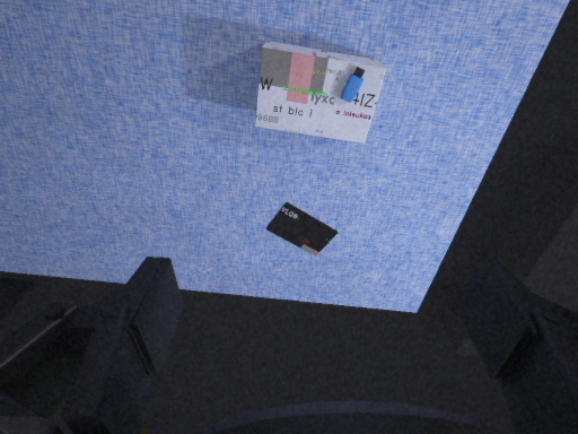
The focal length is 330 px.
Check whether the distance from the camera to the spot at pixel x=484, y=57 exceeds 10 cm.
Yes.
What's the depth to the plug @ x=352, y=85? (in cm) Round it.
29 cm.
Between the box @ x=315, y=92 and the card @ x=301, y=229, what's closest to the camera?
The box.
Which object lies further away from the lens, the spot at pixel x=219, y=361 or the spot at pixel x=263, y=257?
The spot at pixel x=219, y=361.
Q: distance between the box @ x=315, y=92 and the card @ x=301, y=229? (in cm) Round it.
20 cm.
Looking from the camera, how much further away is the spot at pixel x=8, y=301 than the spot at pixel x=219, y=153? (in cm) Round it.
137 cm.
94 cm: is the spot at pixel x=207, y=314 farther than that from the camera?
Yes.
